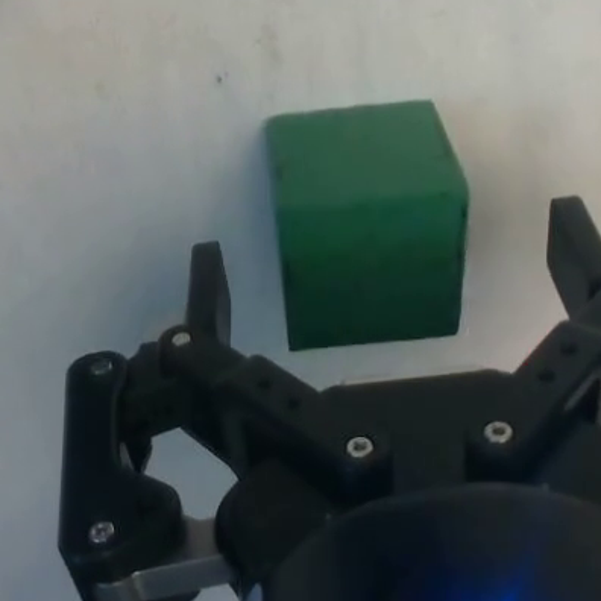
To grasp the green block, the gripper must open about 1.9 inches.
The distance between the lens and the green block is 9.1 inches.
